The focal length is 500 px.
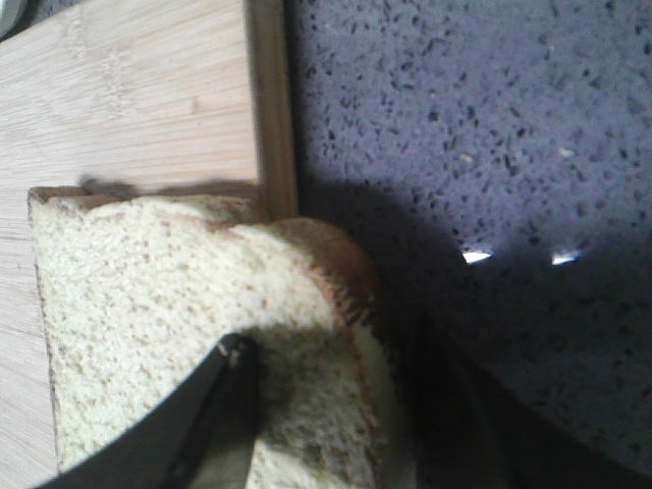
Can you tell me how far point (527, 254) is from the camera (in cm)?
11.4

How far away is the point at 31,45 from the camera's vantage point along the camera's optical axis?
198 mm

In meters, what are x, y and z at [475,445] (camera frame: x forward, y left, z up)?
(0.069, -0.021, -0.029)

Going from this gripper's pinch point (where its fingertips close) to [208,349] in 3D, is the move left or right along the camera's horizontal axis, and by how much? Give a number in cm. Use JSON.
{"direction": "left", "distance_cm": 3.3}

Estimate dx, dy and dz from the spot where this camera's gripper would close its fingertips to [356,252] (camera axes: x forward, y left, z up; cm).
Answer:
(0.4, -0.5, 2.7)

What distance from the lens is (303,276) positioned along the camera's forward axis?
108 mm

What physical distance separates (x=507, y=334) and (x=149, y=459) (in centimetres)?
8.4

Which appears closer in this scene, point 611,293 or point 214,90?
point 611,293

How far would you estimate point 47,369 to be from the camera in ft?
0.75

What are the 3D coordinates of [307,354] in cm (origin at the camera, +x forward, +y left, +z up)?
(10.9, 0.3, -2.6)

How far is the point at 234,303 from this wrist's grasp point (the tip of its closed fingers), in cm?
2.9

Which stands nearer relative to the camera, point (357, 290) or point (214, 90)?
point (357, 290)

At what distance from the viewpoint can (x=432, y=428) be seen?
0.08m

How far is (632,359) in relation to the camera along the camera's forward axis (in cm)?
10.4

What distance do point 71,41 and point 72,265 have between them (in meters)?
0.08

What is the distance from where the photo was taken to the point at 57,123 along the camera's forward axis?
0.19 metres

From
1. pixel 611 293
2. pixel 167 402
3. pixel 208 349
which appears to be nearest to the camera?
pixel 167 402

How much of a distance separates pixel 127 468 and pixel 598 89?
10.7 centimetres

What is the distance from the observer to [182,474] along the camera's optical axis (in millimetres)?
65

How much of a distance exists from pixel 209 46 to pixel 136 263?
0.07 metres

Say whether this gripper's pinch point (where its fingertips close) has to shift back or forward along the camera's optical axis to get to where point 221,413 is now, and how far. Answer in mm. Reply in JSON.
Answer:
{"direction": "back", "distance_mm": 34}

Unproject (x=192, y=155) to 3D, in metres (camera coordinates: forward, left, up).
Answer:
(0.151, 0.039, 0.023)

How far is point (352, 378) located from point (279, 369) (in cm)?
1.9

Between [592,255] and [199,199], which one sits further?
[199,199]

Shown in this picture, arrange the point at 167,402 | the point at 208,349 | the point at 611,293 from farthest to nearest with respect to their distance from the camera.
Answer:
the point at 208,349 > the point at 611,293 > the point at 167,402

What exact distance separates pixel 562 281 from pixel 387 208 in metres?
0.04

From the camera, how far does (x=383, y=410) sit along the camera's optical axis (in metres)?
0.10
